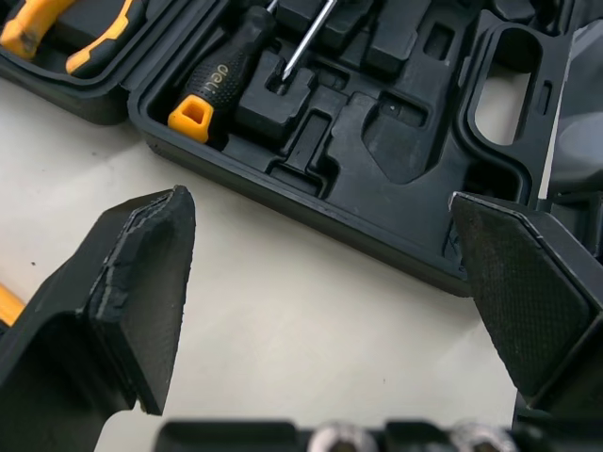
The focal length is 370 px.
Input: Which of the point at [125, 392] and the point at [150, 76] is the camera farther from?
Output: point at [150, 76]
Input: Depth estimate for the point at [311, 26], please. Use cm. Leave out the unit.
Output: 20.2
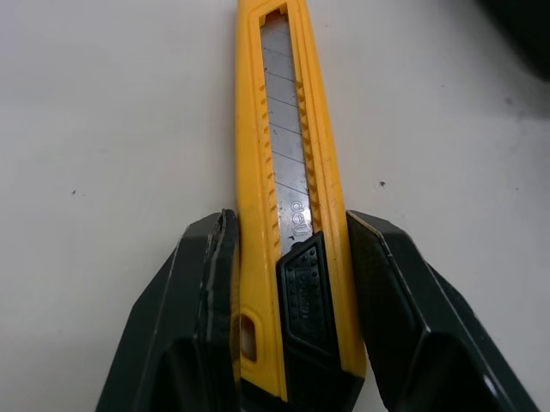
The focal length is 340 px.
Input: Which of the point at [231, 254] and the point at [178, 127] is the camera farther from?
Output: point at [178, 127]
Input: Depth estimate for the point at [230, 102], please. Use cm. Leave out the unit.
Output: 11.8
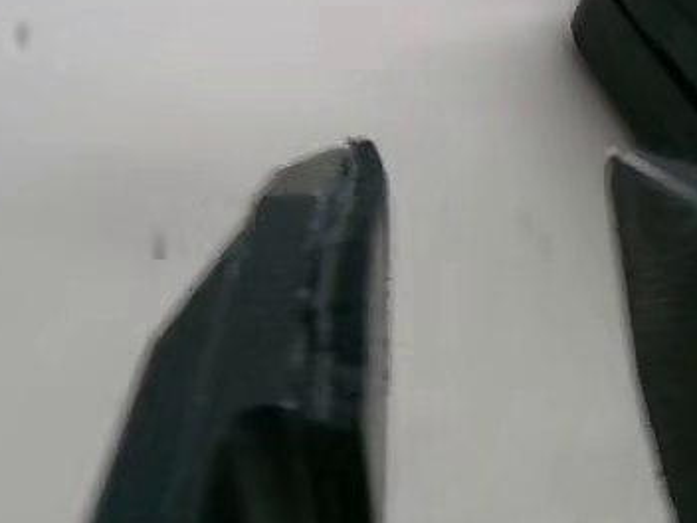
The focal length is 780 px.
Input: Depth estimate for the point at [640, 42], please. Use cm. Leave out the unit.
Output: 18.4
